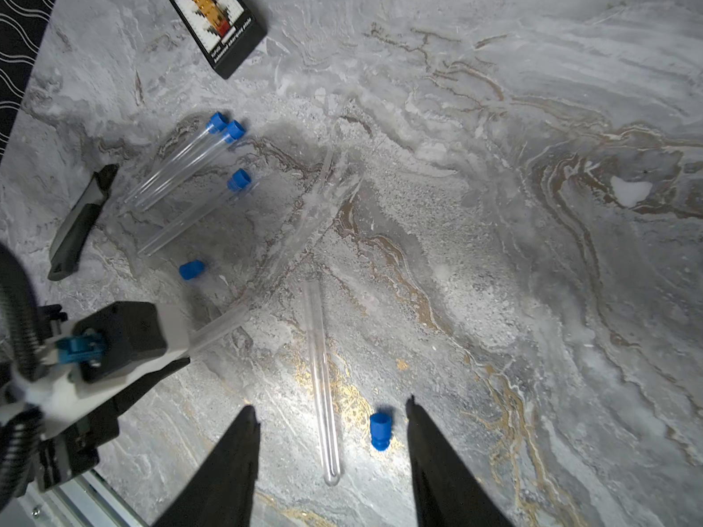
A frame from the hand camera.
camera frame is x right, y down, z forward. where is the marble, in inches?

[5.1, -2.6, 8.8]

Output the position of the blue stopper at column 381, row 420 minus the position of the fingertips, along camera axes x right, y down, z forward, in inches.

[1.3, 2.5, 4.9]

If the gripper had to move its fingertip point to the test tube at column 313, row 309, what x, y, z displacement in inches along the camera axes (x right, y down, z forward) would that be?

[-0.9, -0.2, 6.5]

